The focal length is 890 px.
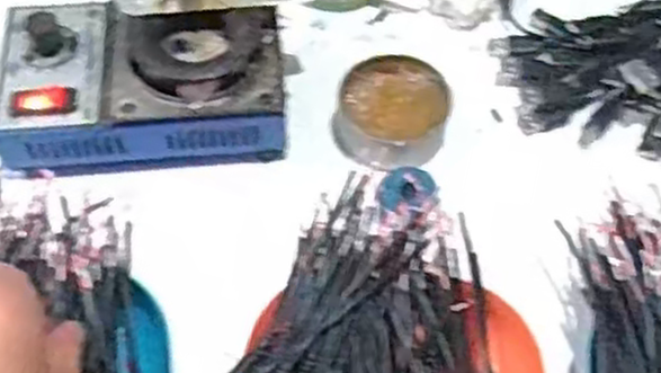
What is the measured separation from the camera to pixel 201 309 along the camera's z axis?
43.3 cm

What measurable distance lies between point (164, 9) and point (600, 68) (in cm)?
25.5

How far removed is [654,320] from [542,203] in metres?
0.113

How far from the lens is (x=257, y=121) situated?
473mm

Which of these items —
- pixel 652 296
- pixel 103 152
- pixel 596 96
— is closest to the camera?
pixel 652 296

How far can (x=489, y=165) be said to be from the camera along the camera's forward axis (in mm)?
494

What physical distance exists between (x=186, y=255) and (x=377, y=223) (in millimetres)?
98

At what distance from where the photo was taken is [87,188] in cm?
44.4

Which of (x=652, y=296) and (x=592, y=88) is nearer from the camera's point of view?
(x=652, y=296)

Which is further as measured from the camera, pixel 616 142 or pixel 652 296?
pixel 616 142

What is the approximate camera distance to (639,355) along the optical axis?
0.382m

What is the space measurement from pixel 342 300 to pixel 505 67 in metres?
0.201

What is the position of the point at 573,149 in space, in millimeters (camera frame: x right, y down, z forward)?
(139, -21, 498)

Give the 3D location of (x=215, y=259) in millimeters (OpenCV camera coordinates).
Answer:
(-56, 36, 448)

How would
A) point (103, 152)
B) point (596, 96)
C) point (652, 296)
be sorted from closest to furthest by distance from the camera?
point (652, 296) → point (103, 152) → point (596, 96)

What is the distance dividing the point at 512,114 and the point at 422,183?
0.325 ft

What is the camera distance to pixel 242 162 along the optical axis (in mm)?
496

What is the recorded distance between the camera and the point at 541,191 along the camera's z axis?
0.486 m

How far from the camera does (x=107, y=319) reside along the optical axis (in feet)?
1.355

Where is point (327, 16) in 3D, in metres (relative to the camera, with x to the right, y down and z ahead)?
(-0.002, -0.106, 0.555)

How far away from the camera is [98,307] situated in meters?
0.412

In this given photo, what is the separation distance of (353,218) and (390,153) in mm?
72

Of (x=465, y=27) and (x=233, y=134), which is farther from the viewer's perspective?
(x=465, y=27)
